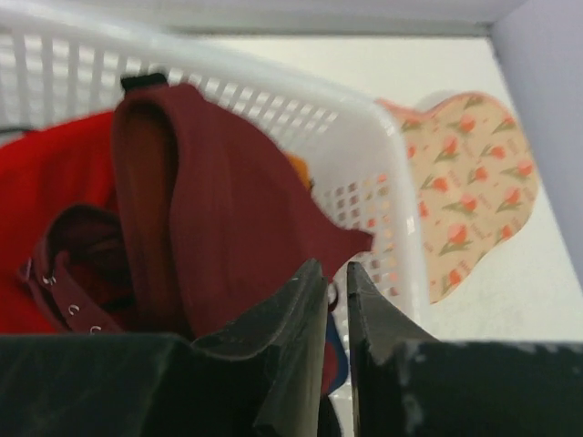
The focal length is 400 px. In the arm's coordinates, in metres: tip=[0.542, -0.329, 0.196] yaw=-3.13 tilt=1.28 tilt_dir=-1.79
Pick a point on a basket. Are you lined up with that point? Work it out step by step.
Basket: pixel (50, 52)
Going straight down, the gripper lands at: (200, 307)
Gap right in the image: about -0.110 m
Gap up in the image: about 0.102 m
Image right, in the arm's axes = (cos(yaw), sin(yaw)) = (cos(-3.13), sin(-3.13)) = (-1.000, -0.012)
Image up, in the arm's axes = (-sin(yaw), cos(yaw)) = (0.012, -1.000)
Move = gap right * image right + gap up * image up = -0.110 * (-1.000, -0.012) + 0.102 * (0.012, -1.000) = (0.111, -0.101) m
Target = tip + move = (0.542, -0.329) + (0.111, -0.101) = (0.653, -0.430) m
Length of the move = sqrt(0.111^2 + (-0.101)^2) = 0.150 m
Lined up (within 0.02 m)? 0.150 >= 0.02, so no
